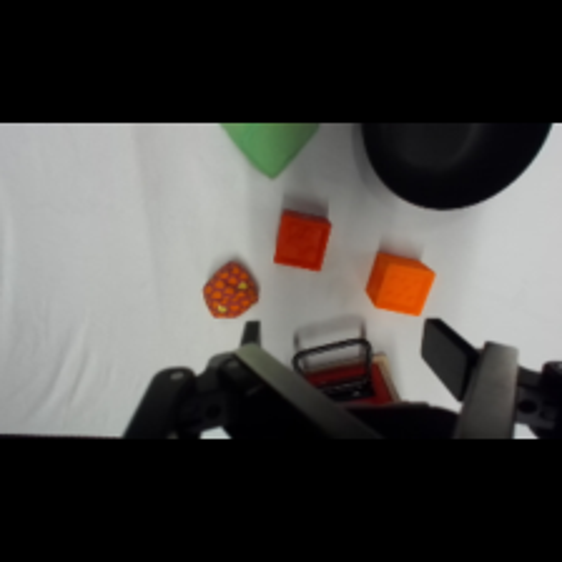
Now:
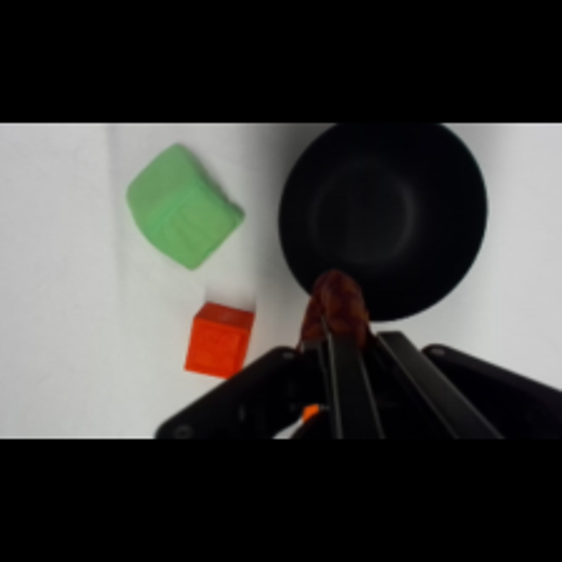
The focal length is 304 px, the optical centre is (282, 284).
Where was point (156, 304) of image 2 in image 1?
[240, 214]
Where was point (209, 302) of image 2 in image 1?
[286, 209]
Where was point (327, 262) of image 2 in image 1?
[394, 163]
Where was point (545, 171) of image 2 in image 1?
out of view
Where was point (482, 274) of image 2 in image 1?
[540, 169]
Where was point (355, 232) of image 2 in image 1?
[420, 133]
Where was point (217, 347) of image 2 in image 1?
[301, 241]
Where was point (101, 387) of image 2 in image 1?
[195, 290]
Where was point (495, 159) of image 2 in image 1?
out of view
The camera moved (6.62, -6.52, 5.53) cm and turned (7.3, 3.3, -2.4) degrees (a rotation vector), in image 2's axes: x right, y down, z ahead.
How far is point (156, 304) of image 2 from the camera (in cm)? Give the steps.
Match in image 1: (240, 214)
Lens distortion: small
Corrected for the turn = (240, 214) rotated by (-7.3, -3.3, 2.4) degrees = (225, 251)
Disparity in x = 225 - 156 = 69 px
Pixels from centre = 225 - 282 = -57 px
Depth = (focal length * move right - pixels from centre * move ahead) / disparity = (304 * 6.62 - (-57) * 5.53) / 69 = (2012.48 - (-315.21)) / 69 = 2327.69 / 69 = 33.7 cm
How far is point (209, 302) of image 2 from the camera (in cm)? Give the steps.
Match in image 1: (286, 209)
Lens distortion: small
Corrected for the turn = (286, 209) rotated by (-7.3, -3.3, 2.4) degrees = (271, 249)
Disparity in x = 271 - 209 = 62 px
Pixels from centre = 271 - 282 = -11 px
Depth = (focal length * move right - pixels from centre * move ahead) / disparity = (304 * 6.62 - (-11) * 5.53) / 62 = (2012.48 - (-60.83)) / 62 = 2073.31 / 62 = 33.4 cm
